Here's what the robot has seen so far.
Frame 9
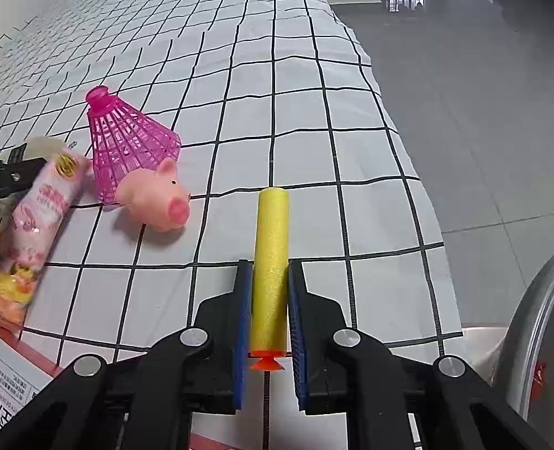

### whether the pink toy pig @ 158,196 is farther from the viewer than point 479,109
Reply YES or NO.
NO

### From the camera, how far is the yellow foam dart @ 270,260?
123 mm

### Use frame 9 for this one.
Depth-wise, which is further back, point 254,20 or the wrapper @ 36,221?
point 254,20

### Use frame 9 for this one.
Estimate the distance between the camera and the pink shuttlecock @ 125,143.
188 mm

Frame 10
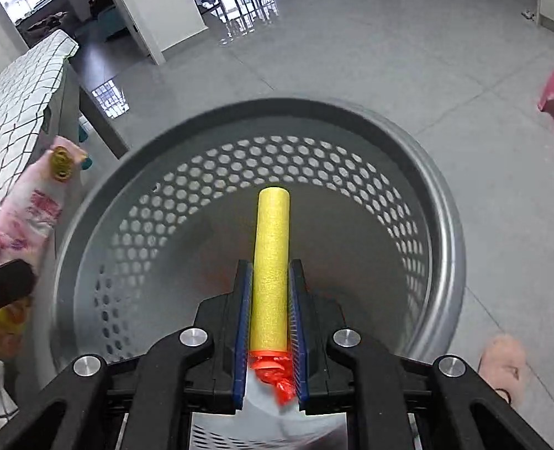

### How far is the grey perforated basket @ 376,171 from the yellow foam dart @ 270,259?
137 mm

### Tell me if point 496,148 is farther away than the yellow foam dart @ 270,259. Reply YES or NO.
YES

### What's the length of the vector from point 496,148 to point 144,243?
1186 mm

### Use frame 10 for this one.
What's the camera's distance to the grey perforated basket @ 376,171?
228 mm

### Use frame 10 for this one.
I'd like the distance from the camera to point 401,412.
56 mm

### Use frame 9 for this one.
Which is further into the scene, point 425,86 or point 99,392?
point 425,86

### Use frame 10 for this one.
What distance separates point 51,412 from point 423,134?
1277 mm

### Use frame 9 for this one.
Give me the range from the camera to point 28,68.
419 mm

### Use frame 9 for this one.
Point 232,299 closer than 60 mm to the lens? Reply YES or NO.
NO

